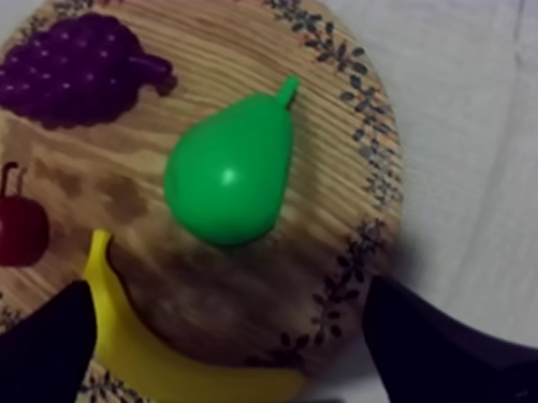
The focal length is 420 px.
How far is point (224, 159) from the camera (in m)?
0.198
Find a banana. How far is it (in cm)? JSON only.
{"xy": [170, 378], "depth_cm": 21.8}
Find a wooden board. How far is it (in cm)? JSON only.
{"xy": [255, 306], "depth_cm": 24.9}
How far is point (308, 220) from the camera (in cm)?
24.5
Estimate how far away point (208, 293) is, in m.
0.257
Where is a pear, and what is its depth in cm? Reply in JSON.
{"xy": [230, 159], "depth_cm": 19.8}
